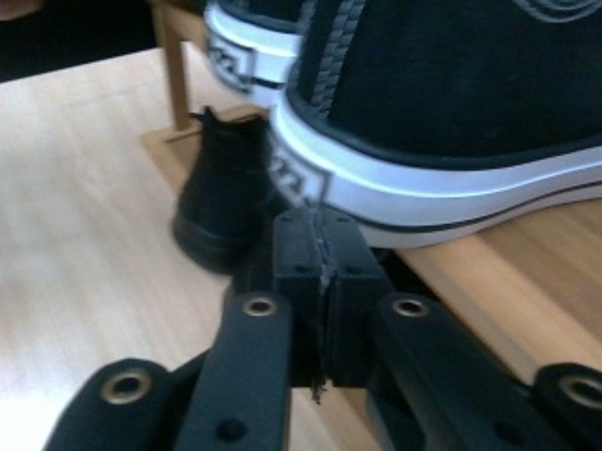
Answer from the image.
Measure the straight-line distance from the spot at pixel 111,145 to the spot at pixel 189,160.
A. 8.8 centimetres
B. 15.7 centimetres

A. 8.8 centimetres

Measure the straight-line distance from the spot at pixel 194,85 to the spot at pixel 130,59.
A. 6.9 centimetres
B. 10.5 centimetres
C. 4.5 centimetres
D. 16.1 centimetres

B. 10.5 centimetres

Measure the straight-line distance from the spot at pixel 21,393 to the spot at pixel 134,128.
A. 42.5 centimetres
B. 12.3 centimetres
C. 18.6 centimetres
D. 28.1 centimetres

D. 28.1 centimetres

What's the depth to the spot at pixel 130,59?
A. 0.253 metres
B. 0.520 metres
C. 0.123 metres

B. 0.520 metres

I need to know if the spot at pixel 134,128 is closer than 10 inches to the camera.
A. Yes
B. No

B. No

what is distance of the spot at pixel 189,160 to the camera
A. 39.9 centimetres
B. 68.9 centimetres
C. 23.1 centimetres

A. 39.9 centimetres

